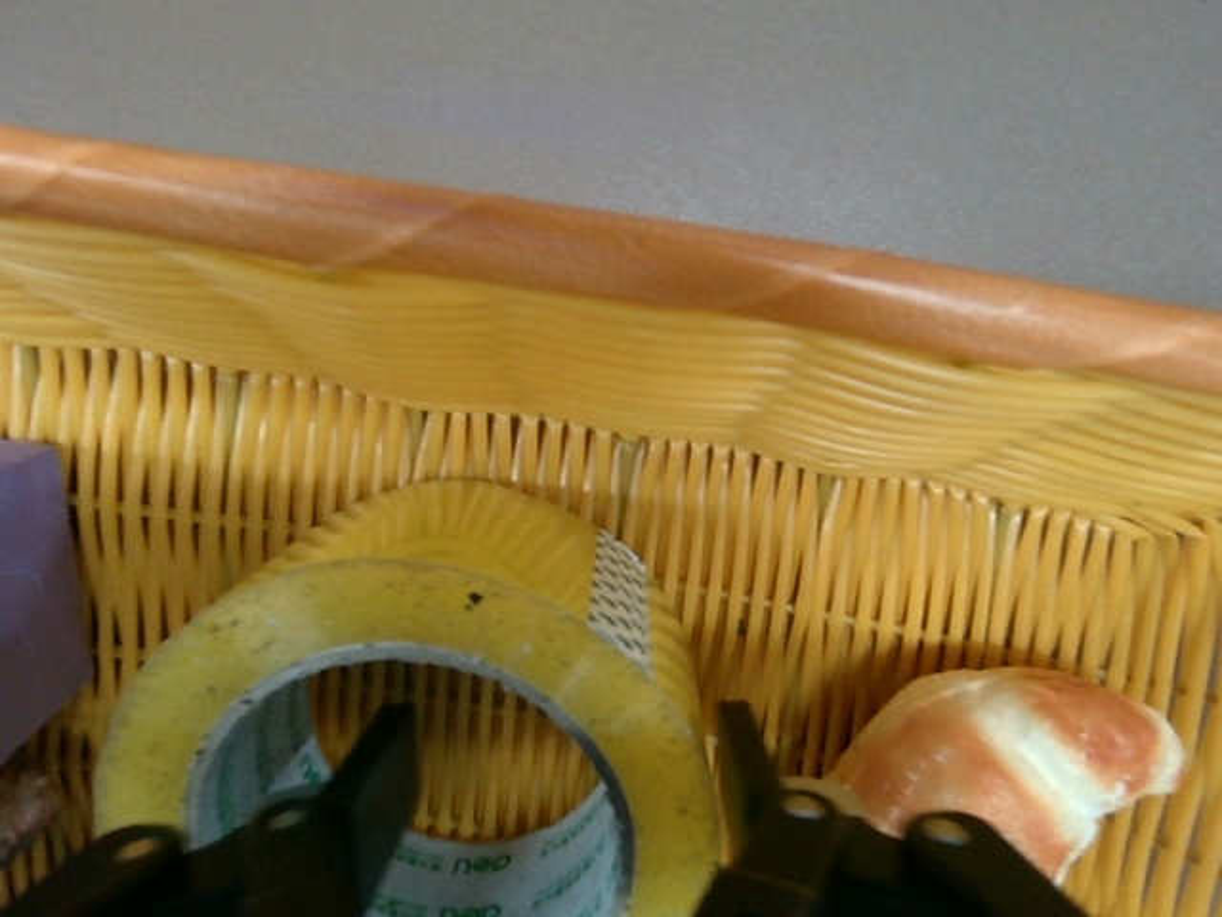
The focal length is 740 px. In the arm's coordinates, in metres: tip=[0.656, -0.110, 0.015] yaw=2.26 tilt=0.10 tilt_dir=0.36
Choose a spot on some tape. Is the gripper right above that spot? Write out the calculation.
Tape: at (476, 612)
Where the gripper would land: (569, 713)
Offset right in the picture ≈ -0.010 m
Offset up in the picture ≈ 0.045 m
Picture right, in the arm's axes = (cos(yaw), sin(yaw)) = (cos(2.26), sin(2.26)) = (-0.636, 0.772)
Picture up, in the arm's axes = (-sin(yaw), cos(yaw)) = (-0.772, -0.636)
Move = offset right · picture right + offset up · picture up = -0.010 · (-0.636, 0.772) + 0.045 · (-0.772, -0.636) = (-0.028, -0.036) m
Target = tip + move = (0.656, -0.110) + (-0.028, -0.036) = (0.628, -0.146) m
Distance to move = √((-0.028)² + (-0.036)²) = 0.046 m
Lined up (within 0.02 m)? 0.046 ≥ 0.02, so no
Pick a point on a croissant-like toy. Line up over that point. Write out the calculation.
Croissant-like toy: at (1001, 755)
Where the gripper would land: (569, 713)
Offset right in the picture ≈ 0.084 m
Offset up in the picture ≈ 0.008 m (as if seen from straight overhead; perspective puts the point's pixel below the landing spot)
Picture right, in the arm's axes = (cos(yaw), sin(yaw)) = (cos(2.26), sin(2.26)) = (-0.636, 0.772)
Picture up, in the arm's axes = (-sin(yaw), cos(yaw)) = (-0.772, -0.636)
Move = offset right · picture right + offset up · picture up = 0.084 · (-0.636, 0.772) + 0.008 · (-0.772, -0.636) = (-0.060, 0.060) m
Target = tip + move = (0.656, -0.110) + (-0.060, 0.060) = (0.596, -0.050) m
Distance to move = √((-0.060)² + 0.060²) = 0.085 m
Lined up before moving (within 0.02 m)? 0.085 ≥ 0.02, so no
